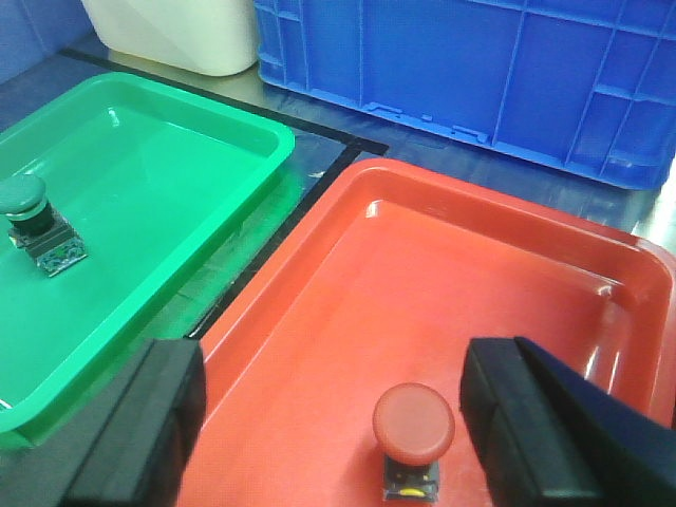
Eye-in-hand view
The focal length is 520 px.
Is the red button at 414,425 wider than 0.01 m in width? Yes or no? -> Yes.
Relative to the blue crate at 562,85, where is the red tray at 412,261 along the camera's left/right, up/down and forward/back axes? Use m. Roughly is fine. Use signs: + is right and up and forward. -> [-0.12, -0.14, -0.01]
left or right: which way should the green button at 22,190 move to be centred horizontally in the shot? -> right
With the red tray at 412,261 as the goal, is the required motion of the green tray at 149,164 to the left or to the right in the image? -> right
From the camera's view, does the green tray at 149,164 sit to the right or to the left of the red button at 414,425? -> left
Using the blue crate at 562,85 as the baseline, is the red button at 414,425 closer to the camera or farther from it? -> closer
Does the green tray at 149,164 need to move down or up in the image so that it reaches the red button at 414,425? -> down
